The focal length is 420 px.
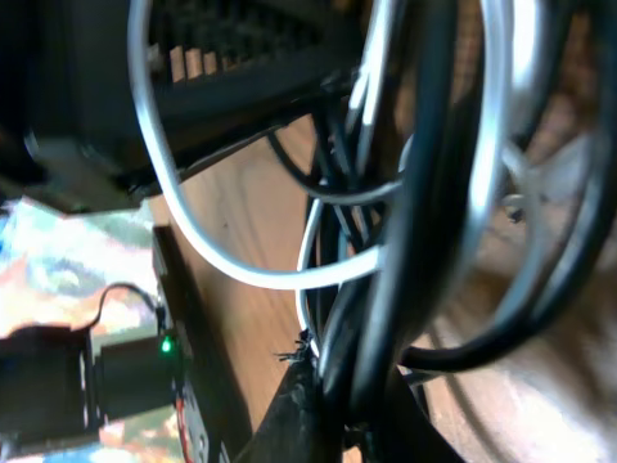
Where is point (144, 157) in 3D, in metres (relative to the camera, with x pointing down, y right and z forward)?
(-0.016, -0.036, 0.094)

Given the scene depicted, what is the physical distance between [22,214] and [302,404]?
0.93m

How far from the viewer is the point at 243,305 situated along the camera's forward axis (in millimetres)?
284

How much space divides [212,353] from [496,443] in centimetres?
28.4

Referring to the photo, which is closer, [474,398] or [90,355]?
[474,398]

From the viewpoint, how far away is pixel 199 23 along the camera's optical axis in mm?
102

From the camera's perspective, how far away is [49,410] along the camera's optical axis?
306 mm

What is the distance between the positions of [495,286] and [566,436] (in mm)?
35

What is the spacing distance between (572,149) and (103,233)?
95.6 centimetres

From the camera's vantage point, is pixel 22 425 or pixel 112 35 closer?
pixel 112 35

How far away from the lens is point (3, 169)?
8.9 centimetres

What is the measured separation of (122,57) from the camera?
8.6cm

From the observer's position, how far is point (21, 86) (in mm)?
82

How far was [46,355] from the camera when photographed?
320 millimetres

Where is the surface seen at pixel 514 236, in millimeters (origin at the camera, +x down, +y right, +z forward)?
(1, 48, 94)

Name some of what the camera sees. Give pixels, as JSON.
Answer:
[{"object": "whitish strand", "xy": [238, 266]}]

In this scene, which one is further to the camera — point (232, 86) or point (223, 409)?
point (223, 409)

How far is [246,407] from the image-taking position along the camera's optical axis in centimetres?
29.8
